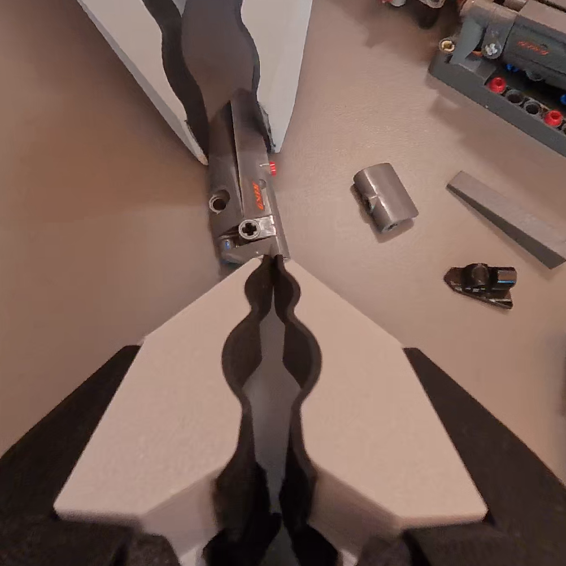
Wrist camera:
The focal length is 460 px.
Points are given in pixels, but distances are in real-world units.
Between point [358, 426] and point [61, 179], what's the distance? -> 6.2 inches
Distance of point [426, 233] relative to point [436, 52]? -> 2.9 inches
How far is point [363, 417] from me, looking through this camera? -> 3.1 inches
Does point [436, 52] lie farther from the camera than point [358, 426]? -> Yep
How far away from the viewer does point [61, 179] sit? -> 7.0 inches
how far away is point [427, 197] from point [363, 417] -> 4.7 inches
So how far away from us is point [427, 197] in this picture? -> 6.9 inches
